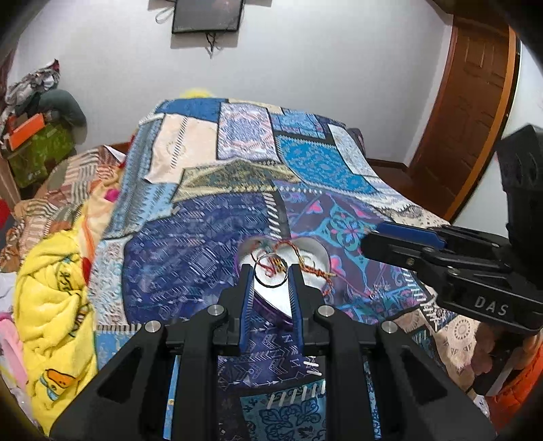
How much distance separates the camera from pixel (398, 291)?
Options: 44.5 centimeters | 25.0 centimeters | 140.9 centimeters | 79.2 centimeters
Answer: 25.0 centimeters
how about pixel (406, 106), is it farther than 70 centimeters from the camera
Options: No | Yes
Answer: Yes
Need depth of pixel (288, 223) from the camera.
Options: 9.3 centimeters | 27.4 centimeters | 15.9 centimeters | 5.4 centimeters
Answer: 27.4 centimeters
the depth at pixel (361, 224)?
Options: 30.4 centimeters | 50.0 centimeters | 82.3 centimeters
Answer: 30.4 centimeters
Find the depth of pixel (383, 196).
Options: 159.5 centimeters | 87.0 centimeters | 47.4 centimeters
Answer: 47.4 centimeters
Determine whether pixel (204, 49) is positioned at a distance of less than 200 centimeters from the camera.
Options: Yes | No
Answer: Yes
